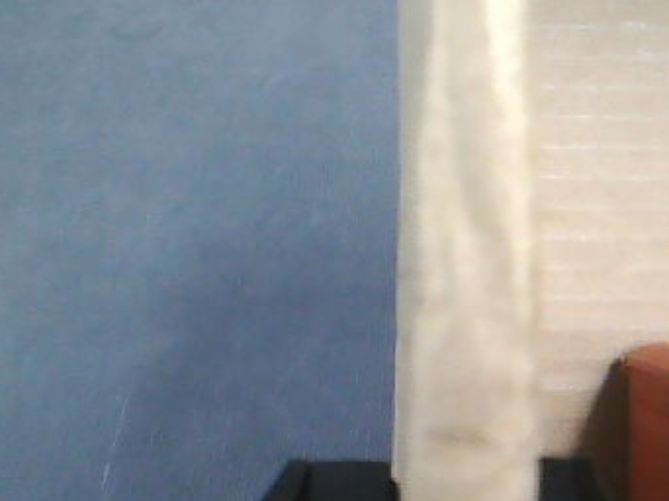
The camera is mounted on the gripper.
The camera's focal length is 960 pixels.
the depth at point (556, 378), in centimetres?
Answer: approximately 25.1 cm
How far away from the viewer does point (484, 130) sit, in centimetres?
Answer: approximately 8.5 cm
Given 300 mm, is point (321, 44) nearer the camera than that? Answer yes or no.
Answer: no
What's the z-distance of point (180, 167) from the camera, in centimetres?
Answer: approximately 66.5 cm
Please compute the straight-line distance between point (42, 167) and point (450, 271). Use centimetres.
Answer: approximately 61.6 cm
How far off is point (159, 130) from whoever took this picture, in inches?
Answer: approximately 26.9 in
